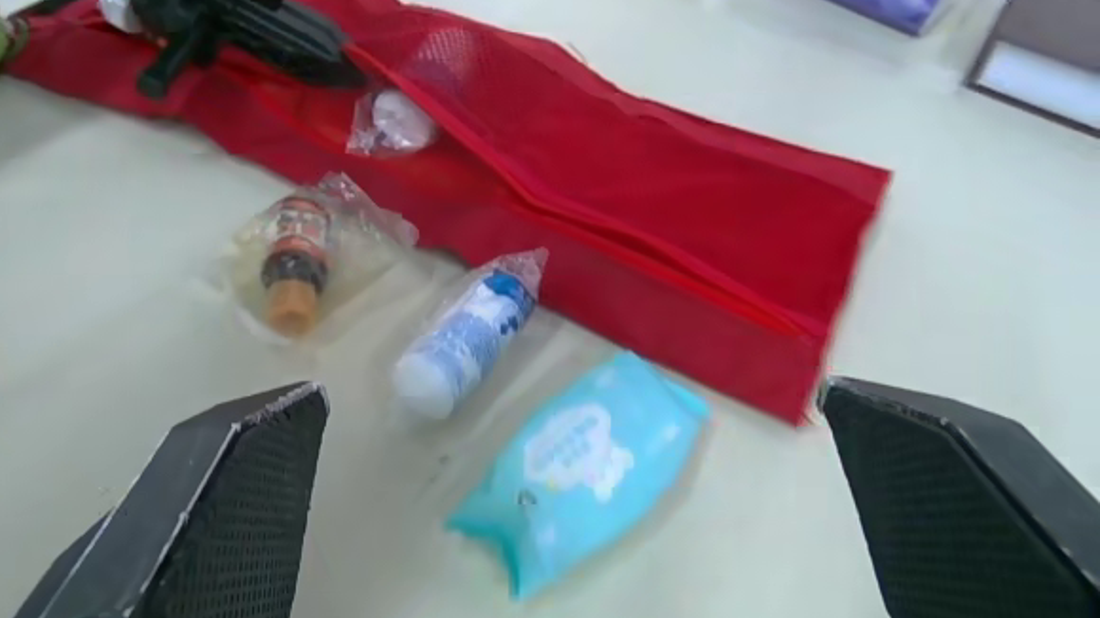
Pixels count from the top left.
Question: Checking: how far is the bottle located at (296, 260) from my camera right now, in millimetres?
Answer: Approx. 297 millimeters

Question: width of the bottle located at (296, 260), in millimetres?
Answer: Approx. 24 millimeters

